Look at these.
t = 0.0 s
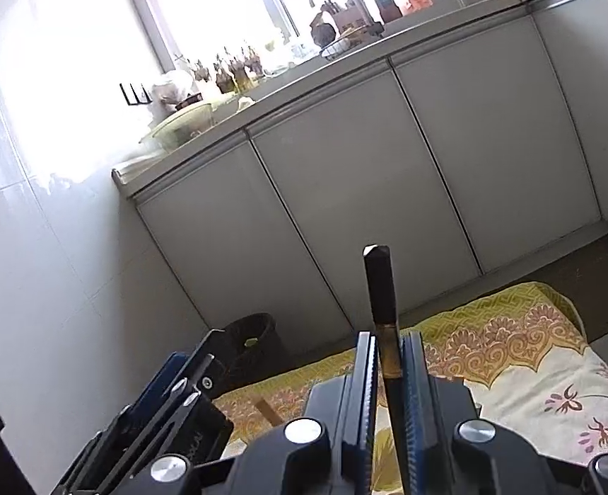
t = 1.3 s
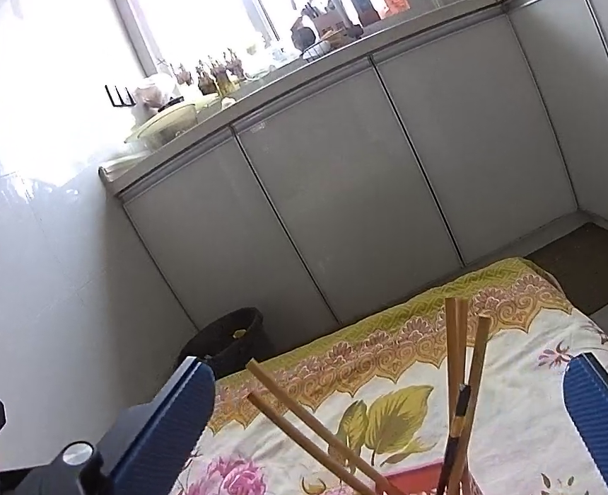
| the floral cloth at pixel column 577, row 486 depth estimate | 27.0 cm |
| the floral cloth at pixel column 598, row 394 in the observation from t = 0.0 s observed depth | 36.5 cm |
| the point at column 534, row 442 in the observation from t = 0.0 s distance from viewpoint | 36.7 cm |
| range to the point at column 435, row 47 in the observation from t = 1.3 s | 101.6 cm |
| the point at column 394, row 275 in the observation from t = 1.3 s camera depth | 121.7 cm |
